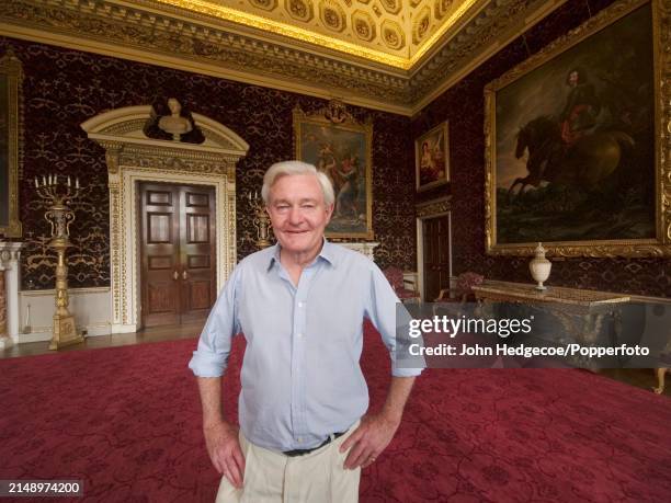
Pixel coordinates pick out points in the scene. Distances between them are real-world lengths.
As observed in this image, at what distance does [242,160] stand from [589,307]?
256 inches

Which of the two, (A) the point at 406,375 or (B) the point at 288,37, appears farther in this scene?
(B) the point at 288,37

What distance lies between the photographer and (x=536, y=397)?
2.97 metres

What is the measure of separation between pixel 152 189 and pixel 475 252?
666 centimetres

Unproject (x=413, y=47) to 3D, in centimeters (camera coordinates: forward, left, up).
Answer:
(763, -199, 518)

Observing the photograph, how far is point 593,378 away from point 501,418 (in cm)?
167

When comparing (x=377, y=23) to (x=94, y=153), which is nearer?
(x=94, y=153)

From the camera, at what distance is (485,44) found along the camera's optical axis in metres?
5.91

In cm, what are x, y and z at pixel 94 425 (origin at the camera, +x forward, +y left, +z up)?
(254, 203, -147)

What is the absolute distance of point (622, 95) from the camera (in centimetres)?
383

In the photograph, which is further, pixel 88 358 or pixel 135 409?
pixel 88 358

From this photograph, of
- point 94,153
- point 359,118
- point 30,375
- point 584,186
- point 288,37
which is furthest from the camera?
point 359,118

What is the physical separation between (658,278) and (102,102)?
8.99m

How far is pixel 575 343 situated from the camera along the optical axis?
379cm

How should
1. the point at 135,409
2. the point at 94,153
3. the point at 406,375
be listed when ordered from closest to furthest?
the point at 406,375
the point at 135,409
the point at 94,153

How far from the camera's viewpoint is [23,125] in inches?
201

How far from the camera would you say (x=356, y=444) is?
106cm

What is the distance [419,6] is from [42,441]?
32.0ft

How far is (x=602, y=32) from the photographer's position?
404 centimetres

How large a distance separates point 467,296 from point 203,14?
24.8ft

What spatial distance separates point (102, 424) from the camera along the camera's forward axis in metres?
2.55

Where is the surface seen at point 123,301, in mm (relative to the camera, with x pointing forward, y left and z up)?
(5613, 3960, -941)

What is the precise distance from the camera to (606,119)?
3994 millimetres
